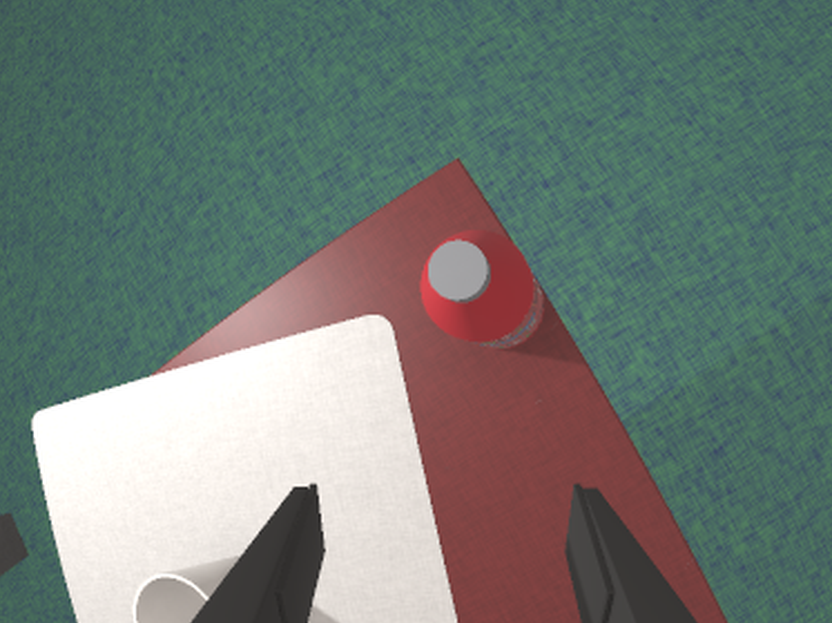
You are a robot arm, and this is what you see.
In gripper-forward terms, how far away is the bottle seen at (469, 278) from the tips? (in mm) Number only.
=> 207
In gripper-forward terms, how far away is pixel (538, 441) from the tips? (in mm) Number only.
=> 321
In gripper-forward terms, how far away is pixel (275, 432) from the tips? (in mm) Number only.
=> 364
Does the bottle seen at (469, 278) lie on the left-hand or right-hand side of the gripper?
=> right
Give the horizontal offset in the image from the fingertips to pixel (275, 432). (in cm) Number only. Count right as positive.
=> -14.2
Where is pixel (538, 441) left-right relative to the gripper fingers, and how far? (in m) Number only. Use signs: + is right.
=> +0.072
